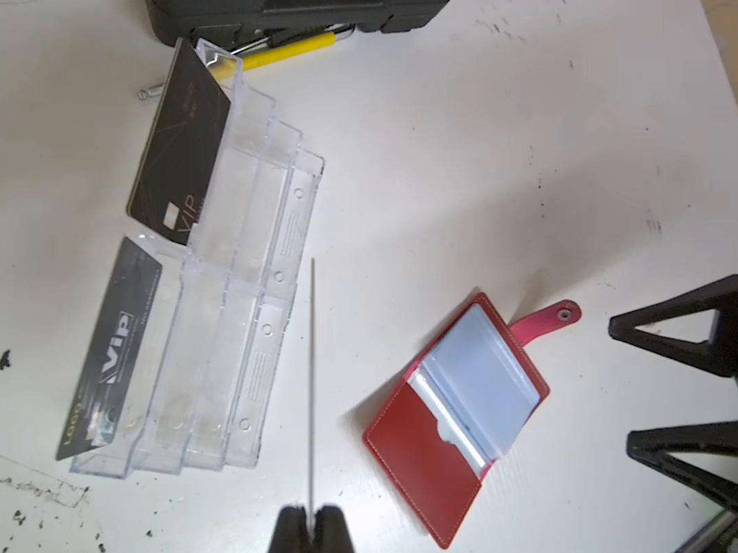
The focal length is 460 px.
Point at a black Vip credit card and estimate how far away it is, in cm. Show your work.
Pixel: (170, 189)
Endpoints: (156, 232), (207, 68)
Size in the image = sqrt((207 - 156)^2 + (232 - 68)^2) = 172 px
Actual size: about 8.5 cm
Depth = focal length * actual size / size in the image = 460 * 8.5 / 172 = 22.7 cm
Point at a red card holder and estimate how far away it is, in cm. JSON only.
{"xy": [425, 465], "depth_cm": 34.2}
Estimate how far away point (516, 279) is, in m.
0.40
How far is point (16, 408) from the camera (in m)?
0.27
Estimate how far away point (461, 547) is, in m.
0.35
